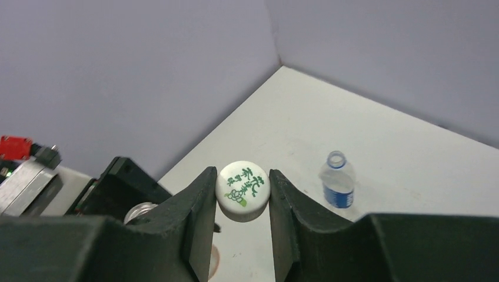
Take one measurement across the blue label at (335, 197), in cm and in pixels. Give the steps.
Real span: about 5.6 cm
Opposite edges: (324, 195), (352, 200)
Span in pixels = sqrt((352 - 324)^2 + (200 - 195)^2) = 28 px
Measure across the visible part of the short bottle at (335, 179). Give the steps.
Real span: about 6.3 cm
Opposite edges: (321, 179), (355, 179)
Span in pixels = 355 - 321 = 34 px
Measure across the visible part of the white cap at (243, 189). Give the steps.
Real span: about 3.0 cm
Opposite edges: (243, 161), (243, 221)
Span in pixels = 221 - 161 = 60 px
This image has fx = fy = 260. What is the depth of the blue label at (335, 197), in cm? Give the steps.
Depth = focal length * real span / span in pixels = 260 * 5.6 / 28 = 52.0 cm
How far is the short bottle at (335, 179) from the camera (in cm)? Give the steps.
Depth = focal length * real span / span in pixels = 260 * 6.3 / 34 = 48.2 cm
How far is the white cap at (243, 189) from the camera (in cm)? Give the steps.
Depth = focal length * real span / span in pixels = 260 * 3.0 / 60 = 13.0 cm
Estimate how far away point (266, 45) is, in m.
0.894
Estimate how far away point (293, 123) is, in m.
0.804
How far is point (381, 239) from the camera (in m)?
0.033
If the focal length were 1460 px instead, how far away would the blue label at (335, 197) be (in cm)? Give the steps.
Depth = focal length * real span / span in pixels = 1460 * 5.6 / 28 = 292.0 cm
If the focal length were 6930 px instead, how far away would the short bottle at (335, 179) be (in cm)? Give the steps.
Depth = focal length * real span / span in pixels = 6930 * 6.3 / 34 = 1284.1 cm
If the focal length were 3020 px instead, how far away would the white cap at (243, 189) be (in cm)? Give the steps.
Depth = focal length * real span / span in pixels = 3020 * 3.0 / 60 = 151.0 cm
